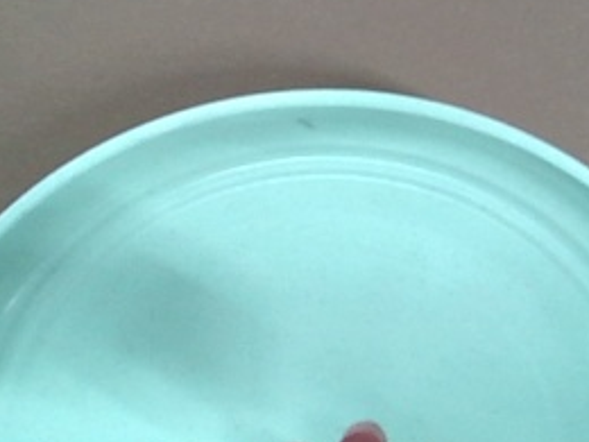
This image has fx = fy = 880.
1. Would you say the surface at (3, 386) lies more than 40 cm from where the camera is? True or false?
false
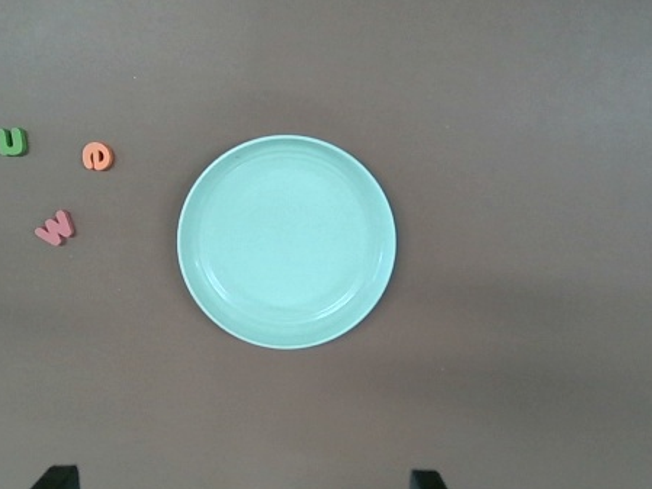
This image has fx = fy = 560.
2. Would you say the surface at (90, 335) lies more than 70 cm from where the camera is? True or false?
false
